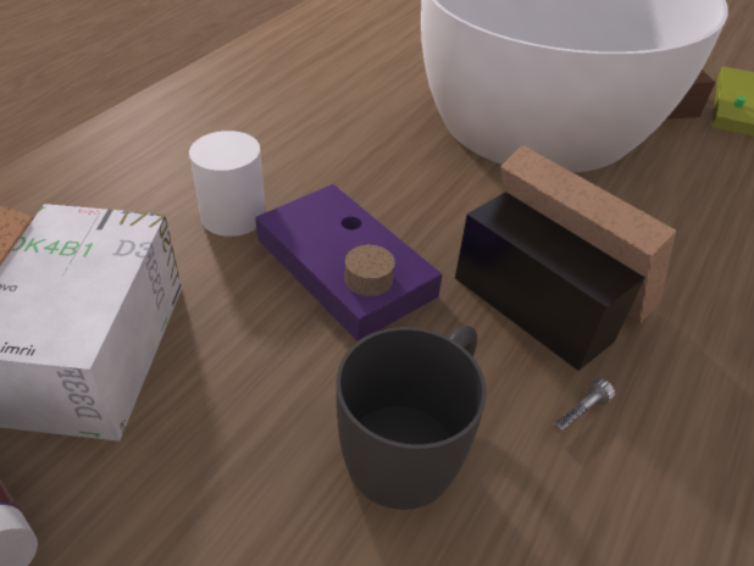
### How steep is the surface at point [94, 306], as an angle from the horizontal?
around 0°

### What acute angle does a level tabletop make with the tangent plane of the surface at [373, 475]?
around 86°

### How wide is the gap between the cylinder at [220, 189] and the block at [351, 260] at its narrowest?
around 1.0 centimeters

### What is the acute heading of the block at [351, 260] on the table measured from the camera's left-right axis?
around 51°

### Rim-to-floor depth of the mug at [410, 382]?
around 6.0 centimeters

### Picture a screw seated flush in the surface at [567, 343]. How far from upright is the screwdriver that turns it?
around 90°

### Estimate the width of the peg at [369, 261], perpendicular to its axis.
around 3.1 centimeters

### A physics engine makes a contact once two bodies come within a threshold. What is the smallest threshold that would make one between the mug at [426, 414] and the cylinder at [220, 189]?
around 17.9 centimeters

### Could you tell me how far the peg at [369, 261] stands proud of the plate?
around 1.5 centimeters

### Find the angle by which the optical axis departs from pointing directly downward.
around 46°

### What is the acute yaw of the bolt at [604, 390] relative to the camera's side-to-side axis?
around 41°

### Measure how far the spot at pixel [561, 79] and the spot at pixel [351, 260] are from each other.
around 20.1 centimeters

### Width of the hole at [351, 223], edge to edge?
around 1.5 centimeters

